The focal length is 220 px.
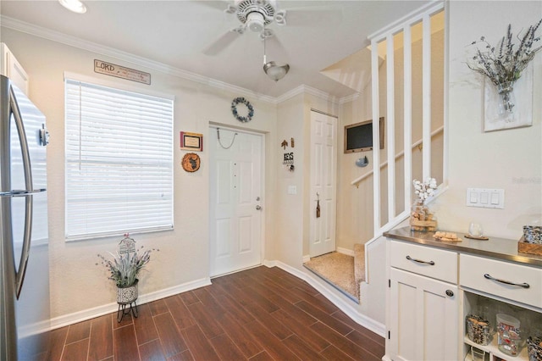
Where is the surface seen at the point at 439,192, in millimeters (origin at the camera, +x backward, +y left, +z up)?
(-1579, -1197, -87)

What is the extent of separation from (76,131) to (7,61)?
2.28ft

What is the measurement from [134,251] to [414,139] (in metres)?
3.34

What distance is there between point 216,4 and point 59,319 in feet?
9.72

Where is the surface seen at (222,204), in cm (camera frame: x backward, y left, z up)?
(-314, 69, -34)

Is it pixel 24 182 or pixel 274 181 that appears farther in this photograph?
pixel 274 181

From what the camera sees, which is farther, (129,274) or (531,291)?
(129,274)

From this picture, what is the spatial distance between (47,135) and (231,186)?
1.98 meters

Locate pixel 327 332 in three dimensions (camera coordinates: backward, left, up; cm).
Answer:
(-192, -49, -132)

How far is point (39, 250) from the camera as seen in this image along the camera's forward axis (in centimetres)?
141

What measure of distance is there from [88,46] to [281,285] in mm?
3274

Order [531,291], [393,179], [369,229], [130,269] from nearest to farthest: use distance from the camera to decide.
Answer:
[531,291], [393,179], [130,269], [369,229]

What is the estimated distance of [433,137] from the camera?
240cm

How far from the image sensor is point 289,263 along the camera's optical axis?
3.20 m

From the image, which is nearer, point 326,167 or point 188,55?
point 188,55

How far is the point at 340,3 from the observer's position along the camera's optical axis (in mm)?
1635

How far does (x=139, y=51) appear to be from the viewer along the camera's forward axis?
7.34 ft

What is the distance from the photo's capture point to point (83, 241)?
82.7 inches

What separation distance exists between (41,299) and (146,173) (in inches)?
51.0

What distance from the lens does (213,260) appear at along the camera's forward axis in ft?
10.0

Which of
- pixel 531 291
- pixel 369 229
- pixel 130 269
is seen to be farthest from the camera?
pixel 369 229

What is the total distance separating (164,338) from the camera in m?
1.85

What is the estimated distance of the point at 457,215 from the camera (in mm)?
1521
